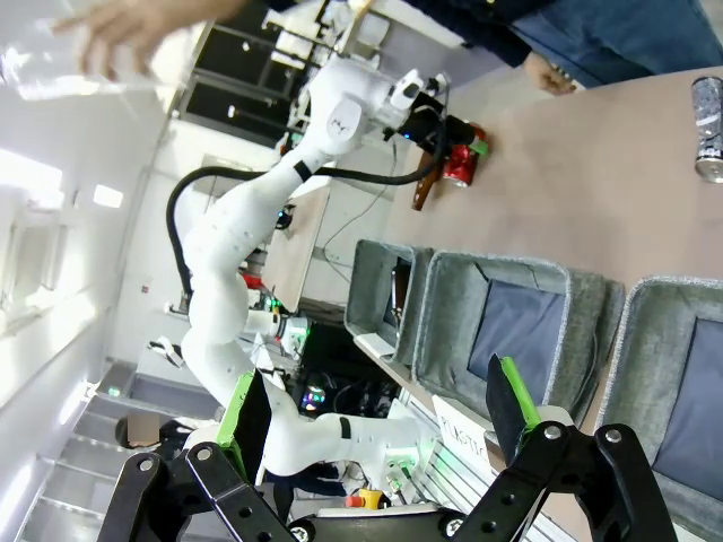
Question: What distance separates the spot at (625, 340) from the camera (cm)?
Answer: 32 cm or so.

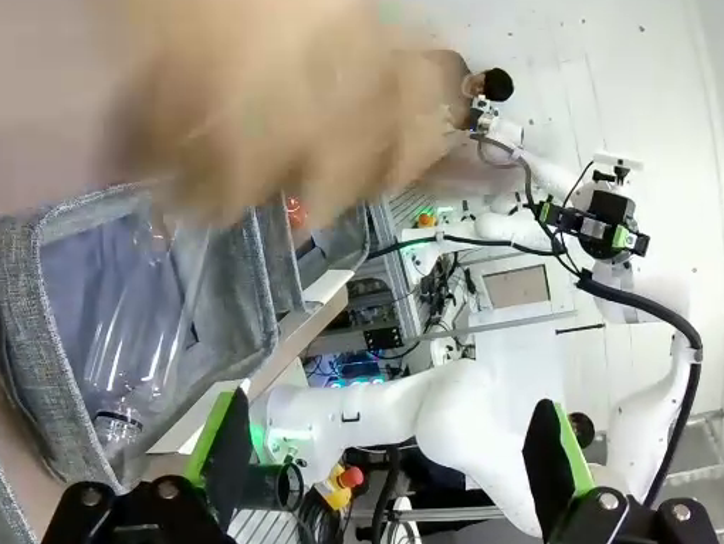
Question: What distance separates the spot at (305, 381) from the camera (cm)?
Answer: 101 cm or so.

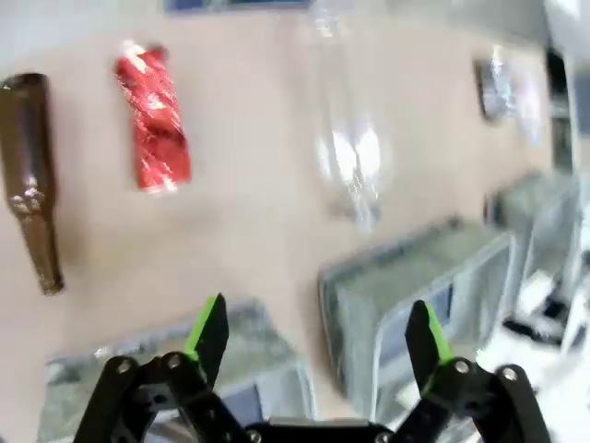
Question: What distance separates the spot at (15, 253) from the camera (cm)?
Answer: 25 cm or so.

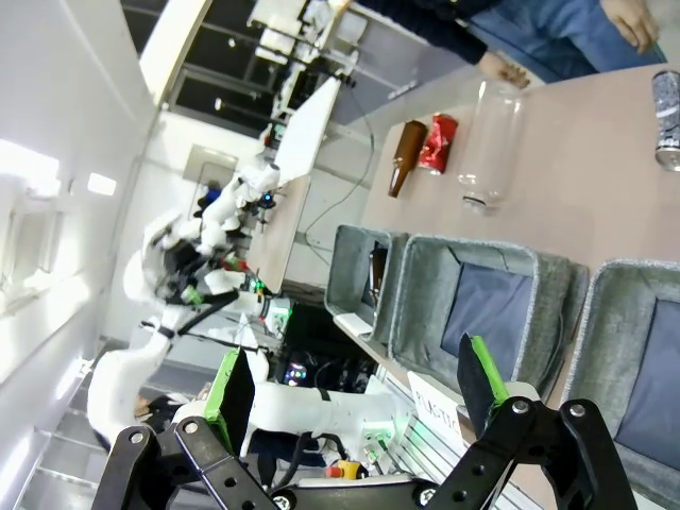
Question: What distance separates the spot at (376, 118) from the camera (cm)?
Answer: 337 cm or so.

